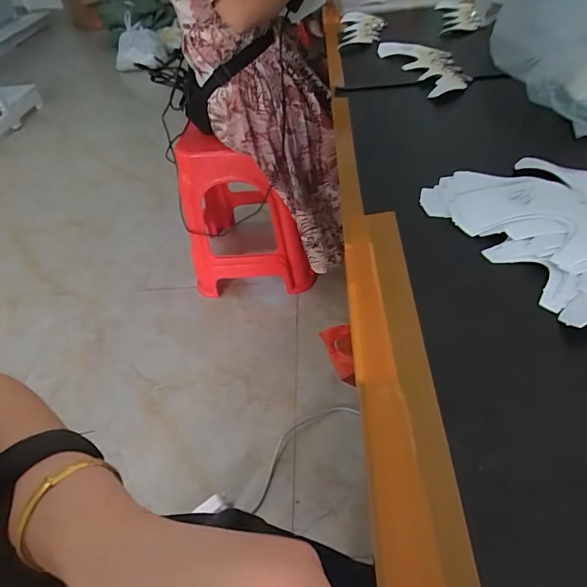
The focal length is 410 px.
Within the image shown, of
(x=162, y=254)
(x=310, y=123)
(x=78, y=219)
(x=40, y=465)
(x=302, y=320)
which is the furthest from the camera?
(x=78, y=219)

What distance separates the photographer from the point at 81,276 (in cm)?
138.9

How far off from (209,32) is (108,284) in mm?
827

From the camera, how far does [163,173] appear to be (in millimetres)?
1867

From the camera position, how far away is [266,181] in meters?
1.05

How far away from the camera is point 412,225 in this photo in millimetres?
378

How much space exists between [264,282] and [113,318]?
479 mm

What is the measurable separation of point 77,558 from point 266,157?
3.148 ft

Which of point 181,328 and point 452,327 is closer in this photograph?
point 452,327

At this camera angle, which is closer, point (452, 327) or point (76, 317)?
point (452, 327)

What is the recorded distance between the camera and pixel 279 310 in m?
1.28

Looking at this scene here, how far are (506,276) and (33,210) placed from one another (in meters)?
2.00

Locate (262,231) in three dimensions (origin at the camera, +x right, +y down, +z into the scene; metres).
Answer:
(-0.117, -0.235, 1.577)

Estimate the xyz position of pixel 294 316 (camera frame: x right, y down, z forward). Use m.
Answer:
(0.002, 0.069, 1.267)

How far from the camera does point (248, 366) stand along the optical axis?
45.67 inches

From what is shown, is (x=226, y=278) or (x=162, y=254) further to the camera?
(x=162, y=254)

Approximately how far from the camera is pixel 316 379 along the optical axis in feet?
3.61

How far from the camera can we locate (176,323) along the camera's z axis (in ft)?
4.18

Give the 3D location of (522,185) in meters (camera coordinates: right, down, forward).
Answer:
(0.191, -0.090, 0.345)

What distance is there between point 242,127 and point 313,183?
10.31 inches

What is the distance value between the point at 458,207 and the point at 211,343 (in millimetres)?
969

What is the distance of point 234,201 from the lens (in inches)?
58.33

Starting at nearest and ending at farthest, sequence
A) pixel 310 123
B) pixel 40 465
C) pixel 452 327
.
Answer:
pixel 40 465 → pixel 452 327 → pixel 310 123
